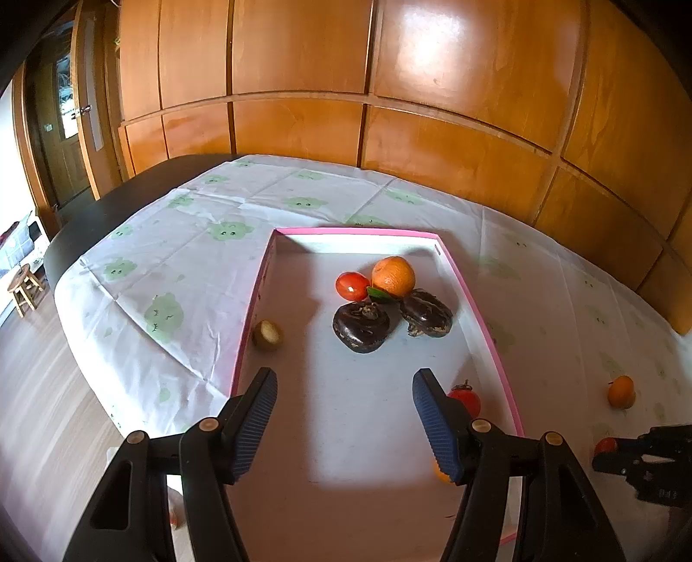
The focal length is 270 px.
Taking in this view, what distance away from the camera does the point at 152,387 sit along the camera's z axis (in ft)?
0.548

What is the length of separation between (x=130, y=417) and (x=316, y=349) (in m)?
0.177

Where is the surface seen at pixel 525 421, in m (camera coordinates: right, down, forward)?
(0.152, 0.101, 0.167)

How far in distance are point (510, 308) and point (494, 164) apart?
31.4 cm

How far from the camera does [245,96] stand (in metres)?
0.483

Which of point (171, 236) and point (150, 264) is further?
point (171, 236)

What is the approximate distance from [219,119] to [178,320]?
0.649 meters

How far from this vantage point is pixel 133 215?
36.3cm

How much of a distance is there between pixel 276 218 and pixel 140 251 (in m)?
0.206

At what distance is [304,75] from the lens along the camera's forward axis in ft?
1.342

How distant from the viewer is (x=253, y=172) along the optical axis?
47.2 cm

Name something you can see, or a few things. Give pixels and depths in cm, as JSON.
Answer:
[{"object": "pink-rimmed tray", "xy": [476, 311], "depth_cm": 20.8}, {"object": "orange", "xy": [394, 276], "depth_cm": 22.4}, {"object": "small brownish fruit", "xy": [268, 335], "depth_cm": 18.7}, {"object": "red tomato", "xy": [351, 286], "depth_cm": 23.0}]

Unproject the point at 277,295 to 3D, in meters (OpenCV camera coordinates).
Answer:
(-0.061, -0.005, 0.242)

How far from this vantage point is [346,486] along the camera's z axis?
13.6 cm

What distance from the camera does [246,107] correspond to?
506 mm

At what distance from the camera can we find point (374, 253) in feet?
0.966

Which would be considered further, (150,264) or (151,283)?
(150,264)

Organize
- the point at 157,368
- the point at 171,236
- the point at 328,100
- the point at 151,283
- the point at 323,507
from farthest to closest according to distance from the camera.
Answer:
the point at 328,100, the point at 171,236, the point at 151,283, the point at 157,368, the point at 323,507
